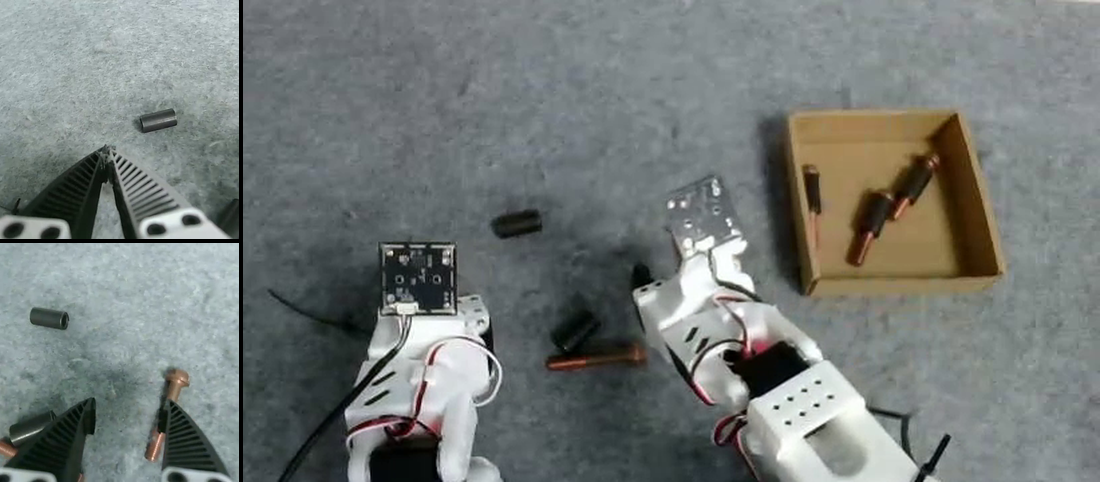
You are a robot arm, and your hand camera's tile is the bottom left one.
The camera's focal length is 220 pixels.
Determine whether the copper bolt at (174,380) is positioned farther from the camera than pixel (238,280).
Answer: No.
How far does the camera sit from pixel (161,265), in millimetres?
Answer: 255 mm.
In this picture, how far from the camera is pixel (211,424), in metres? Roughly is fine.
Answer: 0.18 m.
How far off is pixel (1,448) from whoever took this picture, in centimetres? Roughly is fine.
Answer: 17 cm.
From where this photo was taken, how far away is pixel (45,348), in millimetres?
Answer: 214 mm.
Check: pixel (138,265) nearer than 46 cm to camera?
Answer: Yes.
